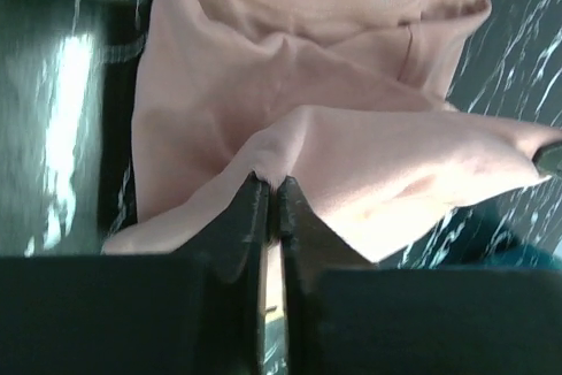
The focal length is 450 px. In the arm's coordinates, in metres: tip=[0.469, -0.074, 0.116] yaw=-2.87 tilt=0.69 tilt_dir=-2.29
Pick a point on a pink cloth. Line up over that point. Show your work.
Pink cloth: at (281, 69)
Where the gripper would land: (177, 96)
Error right in the picture ≈ 0.050 m
Error up in the picture ≈ 0.007 m
Picture right, in the arm's axes = (cos(yaw), sin(yaw)) = (cos(-2.87), sin(-2.87)) = (-0.963, -0.268)
Picture up, in the arm's axes = (-sin(yaw), cos(yaw)) = (0.268, -0.963)
Move = error right * picture right + error up * picture up = 0.050 * (-0.963, -0.268) + 0.007 * (0.268, -0.963) = (-0.046, -0.020) m
Target = tip + move = (0.469, -0.074) + (-0.046, -0.020) = (0.423, -0.094) m
Length of the move = sqrt((-0.046)^2 + (-0.020)^2) = 0.050 m
Lined up to begin with (within 0.02 m)? 0.050 >= 0.02, so no
